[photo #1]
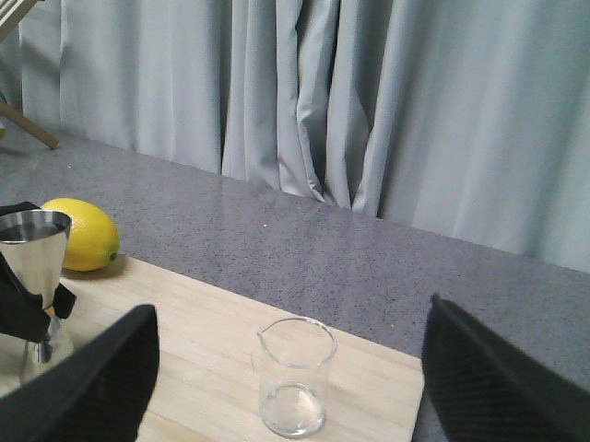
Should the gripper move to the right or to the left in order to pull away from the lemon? right
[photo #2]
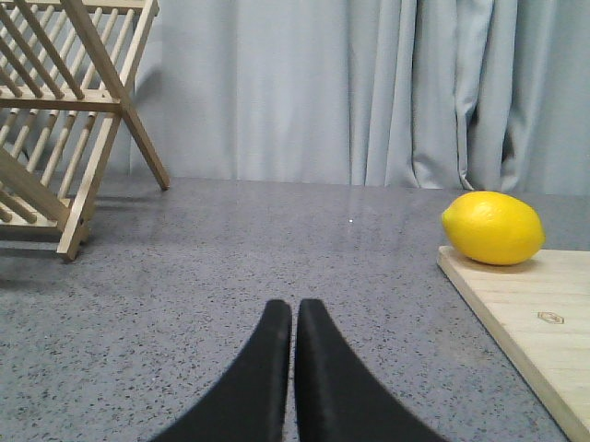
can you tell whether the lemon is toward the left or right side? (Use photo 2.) right
